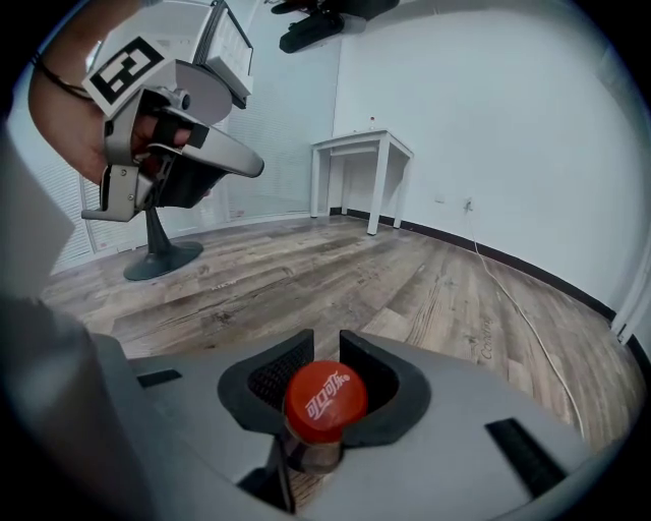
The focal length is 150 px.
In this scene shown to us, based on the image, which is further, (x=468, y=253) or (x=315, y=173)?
(x=315, y=173)

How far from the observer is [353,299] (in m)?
0.459

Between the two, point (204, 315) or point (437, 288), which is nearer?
point (204, 315)

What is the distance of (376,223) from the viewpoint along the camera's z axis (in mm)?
1100

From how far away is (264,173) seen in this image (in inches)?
46.10

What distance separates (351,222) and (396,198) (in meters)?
0.522

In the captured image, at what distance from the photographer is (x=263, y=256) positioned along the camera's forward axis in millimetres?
680

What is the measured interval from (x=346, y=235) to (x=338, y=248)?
11.30 inches

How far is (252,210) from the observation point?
1.222 m

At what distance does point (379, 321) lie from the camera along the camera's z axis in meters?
0.381

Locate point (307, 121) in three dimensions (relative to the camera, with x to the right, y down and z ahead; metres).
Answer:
(-0.190, -1.284, 1.207)

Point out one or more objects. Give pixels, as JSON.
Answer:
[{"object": "red cap", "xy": [322, 400]}]

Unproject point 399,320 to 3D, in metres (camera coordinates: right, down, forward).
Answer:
(0.198, 0.179, 0.385)

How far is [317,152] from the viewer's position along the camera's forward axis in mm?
1356

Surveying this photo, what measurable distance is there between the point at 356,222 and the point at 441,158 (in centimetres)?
101.6

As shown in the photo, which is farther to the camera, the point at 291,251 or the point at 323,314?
the point at 291,251

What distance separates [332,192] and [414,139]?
1041 millimetres

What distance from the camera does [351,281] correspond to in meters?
0.550
